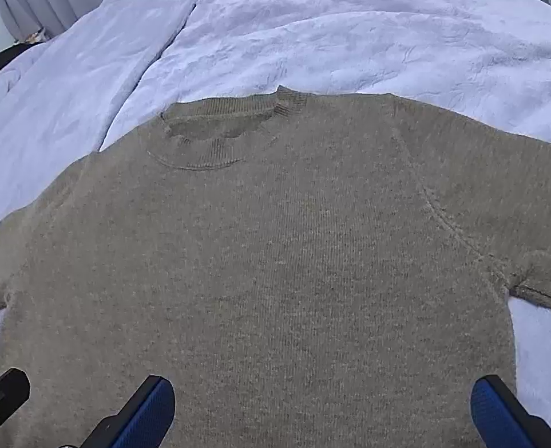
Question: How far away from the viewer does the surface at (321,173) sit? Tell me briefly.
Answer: Depth: 26.1 centimeters.

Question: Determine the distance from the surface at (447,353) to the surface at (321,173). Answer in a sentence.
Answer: It comes to 15.6 centimeters.

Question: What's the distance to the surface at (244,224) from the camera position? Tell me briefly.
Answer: About 25.0 centimeters from the camera.

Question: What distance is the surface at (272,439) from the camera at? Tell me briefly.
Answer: Roughly 15.6 centimeters from the viewpoint.

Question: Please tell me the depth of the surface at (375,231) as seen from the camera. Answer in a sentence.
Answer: It's roughly 21.9 centimeters from the lens.

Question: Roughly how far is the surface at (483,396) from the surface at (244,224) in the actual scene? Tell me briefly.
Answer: Roughly 19.5 centimeters in a straight line.

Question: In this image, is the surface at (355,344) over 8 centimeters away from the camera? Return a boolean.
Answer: true

